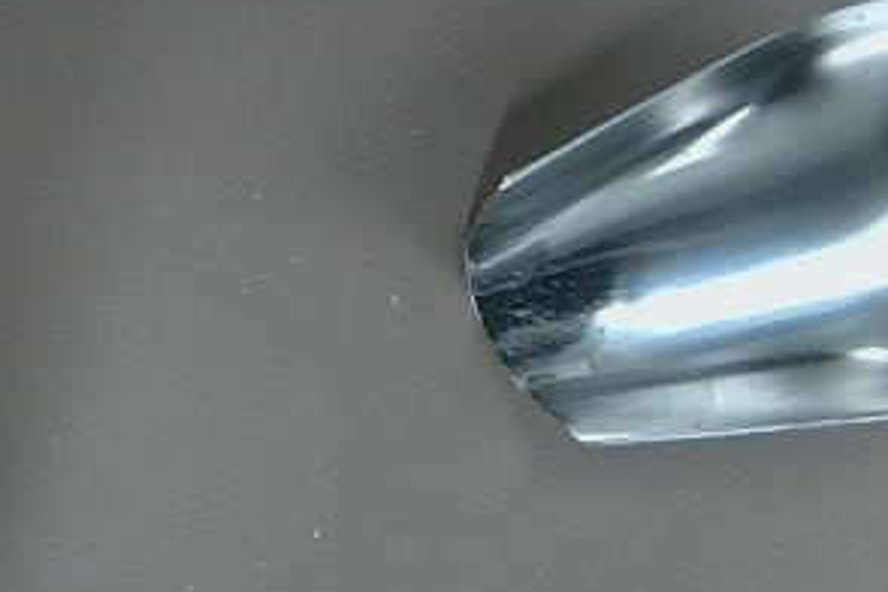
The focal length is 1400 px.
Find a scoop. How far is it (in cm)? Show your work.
Pixel: (820, 222)
Opposite edges: (820, 18), (863, 421)
Apparent size = sqrt((863 - 820)**2 + (421 - 18)**2) = 405 px
Actual size ~ 9.8 cm
Depth = focal length * actual size / apparent size = 1400 * 9.8 / 405 = 33.9 cm
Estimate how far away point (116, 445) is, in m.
0.355
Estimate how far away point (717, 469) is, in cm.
36.0
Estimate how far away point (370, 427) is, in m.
0.357
